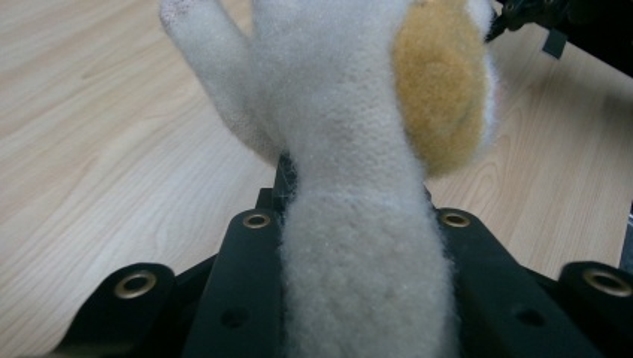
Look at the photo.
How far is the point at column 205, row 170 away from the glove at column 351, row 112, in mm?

183 millimetres

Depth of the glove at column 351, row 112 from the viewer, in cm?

7.1 centimetres

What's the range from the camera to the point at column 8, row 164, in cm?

21.3 centimetres

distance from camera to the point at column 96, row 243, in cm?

19.9 centimetres

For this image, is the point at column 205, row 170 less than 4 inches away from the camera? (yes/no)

no

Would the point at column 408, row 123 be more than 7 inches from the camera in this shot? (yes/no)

no

